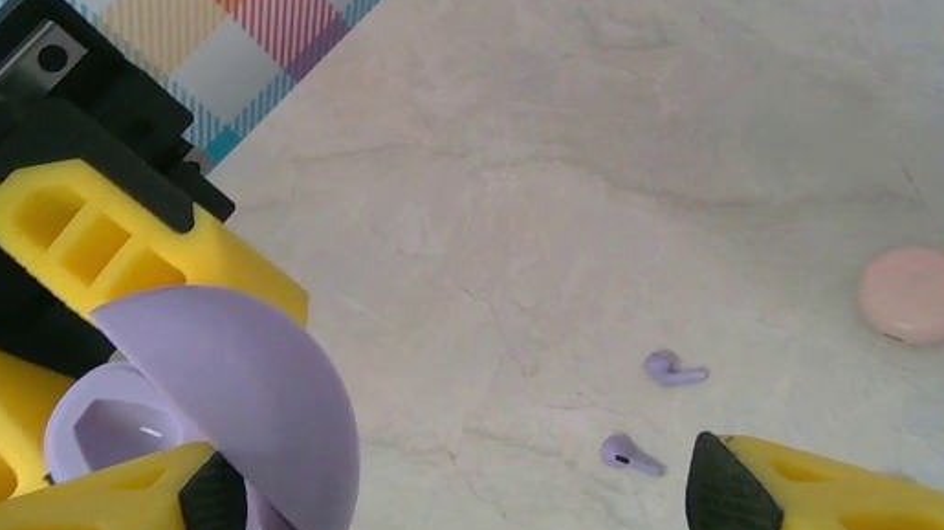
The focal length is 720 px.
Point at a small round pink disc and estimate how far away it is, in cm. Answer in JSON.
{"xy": [915, 294], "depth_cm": 34.7}
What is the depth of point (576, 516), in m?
0.388
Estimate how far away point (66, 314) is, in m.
0.160
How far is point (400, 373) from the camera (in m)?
0.492
